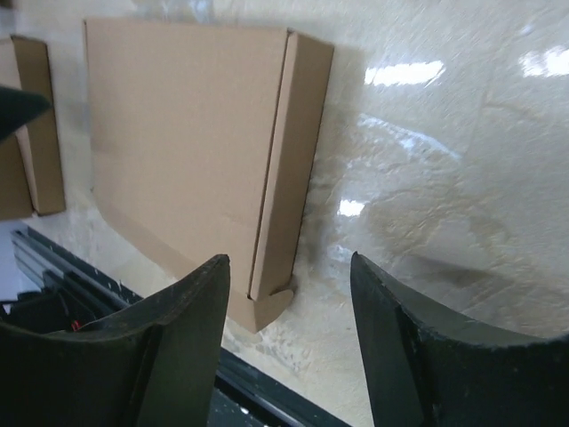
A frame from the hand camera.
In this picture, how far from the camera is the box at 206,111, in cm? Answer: 18.2 centimetres
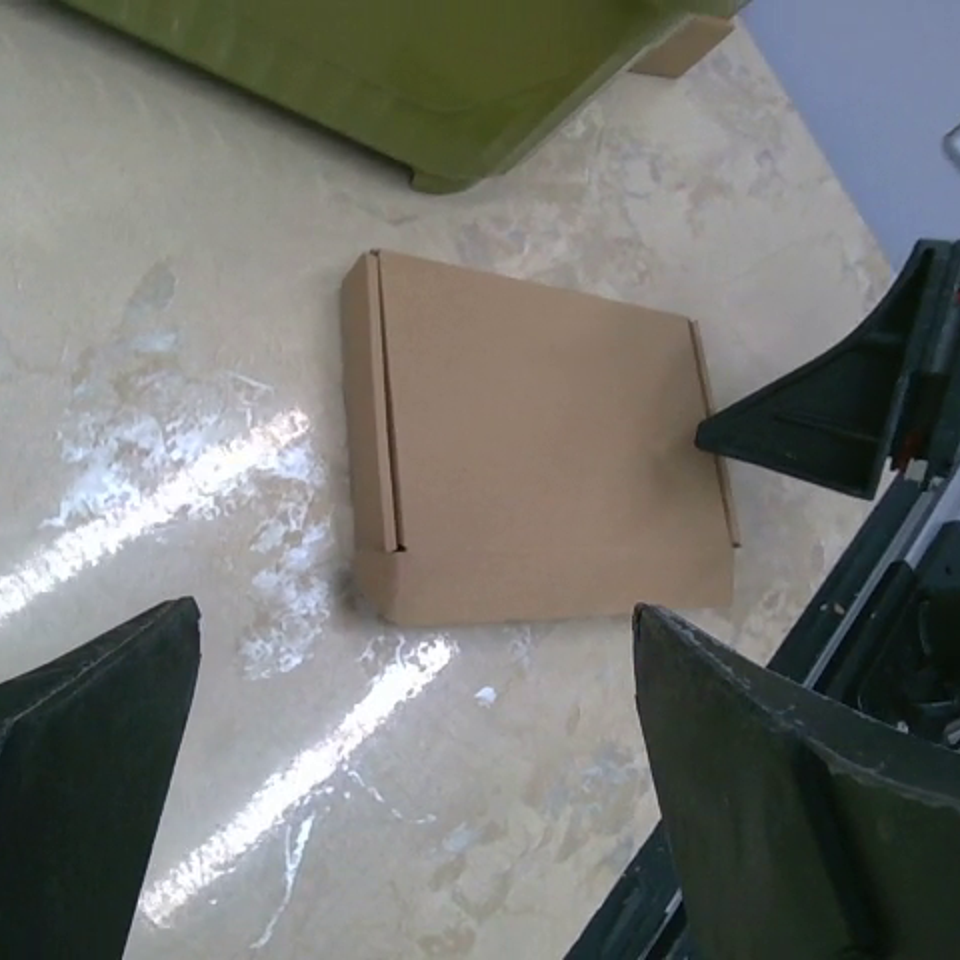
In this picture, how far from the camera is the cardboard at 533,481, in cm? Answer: 34.5 centimetres
